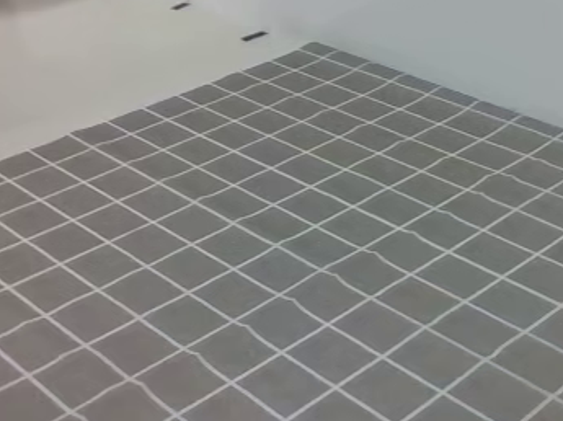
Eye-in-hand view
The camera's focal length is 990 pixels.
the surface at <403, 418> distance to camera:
535 mm
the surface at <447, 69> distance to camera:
923 mm
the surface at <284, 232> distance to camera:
715 mm
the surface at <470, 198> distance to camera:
744 mm
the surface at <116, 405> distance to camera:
559 mm
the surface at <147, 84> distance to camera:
987 mm
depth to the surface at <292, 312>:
628 mm
